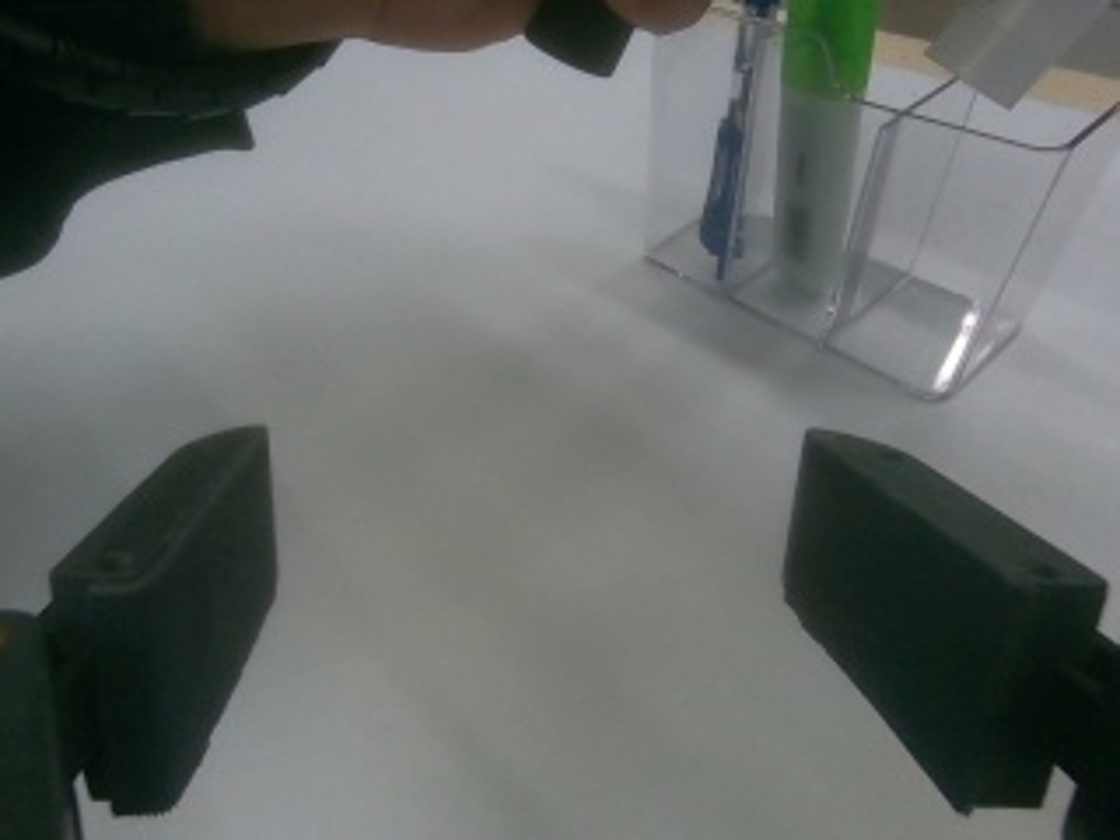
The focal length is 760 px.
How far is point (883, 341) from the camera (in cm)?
24.3
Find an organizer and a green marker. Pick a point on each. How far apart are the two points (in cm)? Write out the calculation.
Organizer: at (866, 215), depth ~ 22.4 cm
Green marker: at (820, 113), depth ~ 21.8 cm
Difference across the image ~ 3.2 cm
Depth difference = 22.4 - 21.8 = 0.6 cm
Straight-line distance = sqrt(difference across the image**2 + depth difference**2) = sqrt(3.2**2 + 0.6**2) = 3.3 cm
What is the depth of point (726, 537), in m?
0.215
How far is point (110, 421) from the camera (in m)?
0.278
